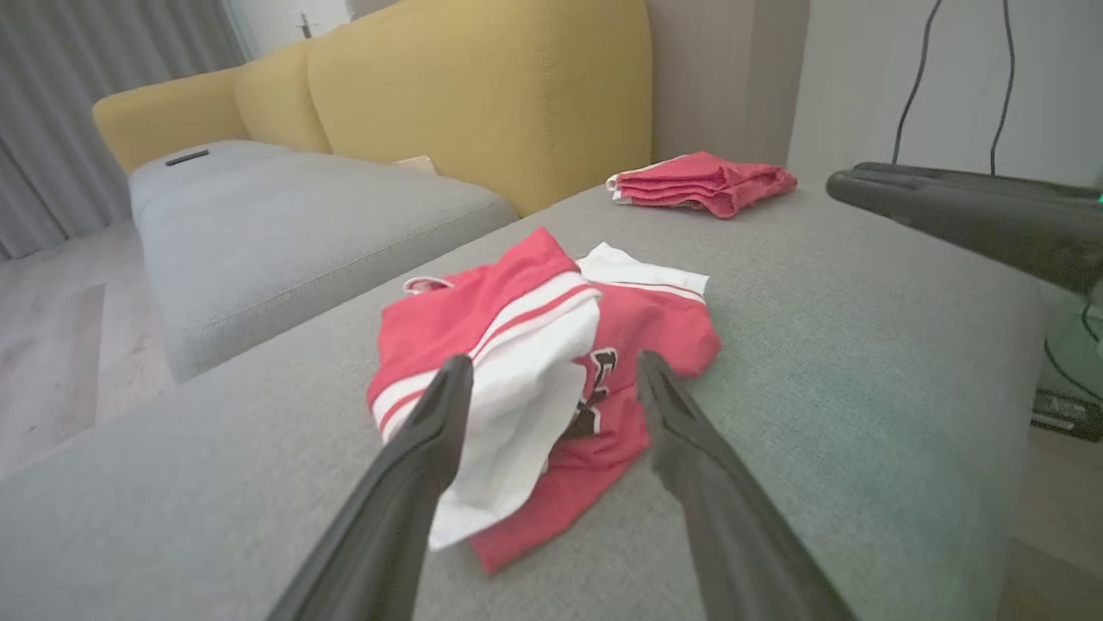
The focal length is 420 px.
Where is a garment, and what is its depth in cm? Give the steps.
Location: (694, 179)
Edges: (624, 172), (778, 194)
Span in the image = sqrt((778 - 624)^2 + (194 - 172)^2) = 156 px
Physical span ≈ 17.1 cm
Depth = focal length * physical span / span in the image = 420 * 17.1 / 156 = 46.0 cm
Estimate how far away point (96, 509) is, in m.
0.227
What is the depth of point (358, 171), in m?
0.944
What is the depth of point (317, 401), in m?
0.275
